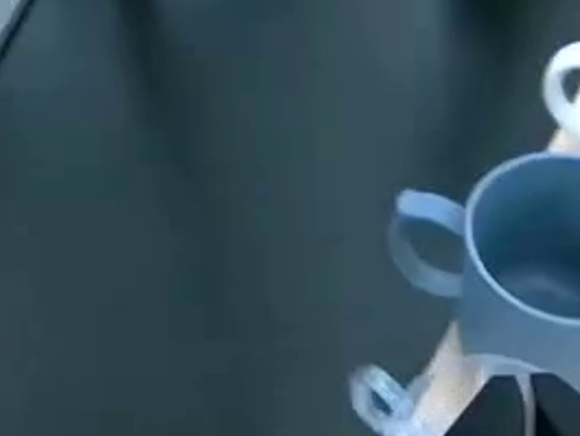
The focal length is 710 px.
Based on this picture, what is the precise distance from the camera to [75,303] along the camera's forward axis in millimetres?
430

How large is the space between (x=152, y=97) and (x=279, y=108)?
0.086m

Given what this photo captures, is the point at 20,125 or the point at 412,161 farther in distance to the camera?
the point at 20,125

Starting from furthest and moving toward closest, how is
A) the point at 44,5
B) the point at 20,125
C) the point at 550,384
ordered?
the point at 44,5 → the point at 20,125 → the point at 550,384

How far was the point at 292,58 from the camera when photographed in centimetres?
53.2

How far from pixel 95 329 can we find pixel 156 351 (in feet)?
0.123

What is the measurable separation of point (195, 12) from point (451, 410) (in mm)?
377

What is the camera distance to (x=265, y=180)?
467mm

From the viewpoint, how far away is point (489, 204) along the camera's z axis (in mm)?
292

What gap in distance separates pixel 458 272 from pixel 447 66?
0.180 meters

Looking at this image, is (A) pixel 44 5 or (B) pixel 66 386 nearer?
(B) pixel 66 386

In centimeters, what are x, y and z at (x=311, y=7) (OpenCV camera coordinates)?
(2.0, -15.8, 56.3)

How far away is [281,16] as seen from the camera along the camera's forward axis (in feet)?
1.841

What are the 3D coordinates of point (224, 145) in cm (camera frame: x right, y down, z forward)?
(-3.9, -4.6, 48.8)

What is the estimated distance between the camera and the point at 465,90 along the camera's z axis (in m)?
0.495

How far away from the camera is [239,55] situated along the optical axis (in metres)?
0.538

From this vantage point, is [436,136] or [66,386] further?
[436,136]

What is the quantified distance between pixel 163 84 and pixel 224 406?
24.4 cm

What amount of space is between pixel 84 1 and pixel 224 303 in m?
0.292

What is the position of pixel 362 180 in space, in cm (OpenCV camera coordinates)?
(4.7, -2.4, 45.8)

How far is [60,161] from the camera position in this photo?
0.495 m

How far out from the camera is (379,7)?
0.557 metres

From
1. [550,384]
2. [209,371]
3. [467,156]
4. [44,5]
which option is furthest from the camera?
[44,5]
